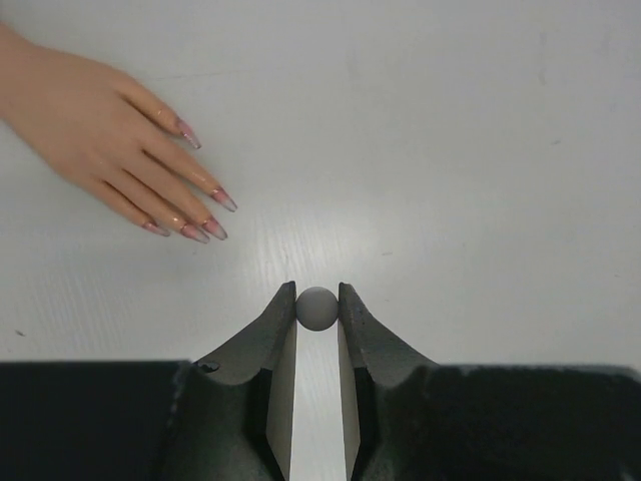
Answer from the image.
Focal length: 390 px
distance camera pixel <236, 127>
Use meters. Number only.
0.325
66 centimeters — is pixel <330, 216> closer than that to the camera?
Yes.
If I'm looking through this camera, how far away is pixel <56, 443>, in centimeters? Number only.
3.1
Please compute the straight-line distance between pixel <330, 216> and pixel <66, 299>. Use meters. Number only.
0.218
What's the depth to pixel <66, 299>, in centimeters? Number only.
29.3
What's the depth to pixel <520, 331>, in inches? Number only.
16.3
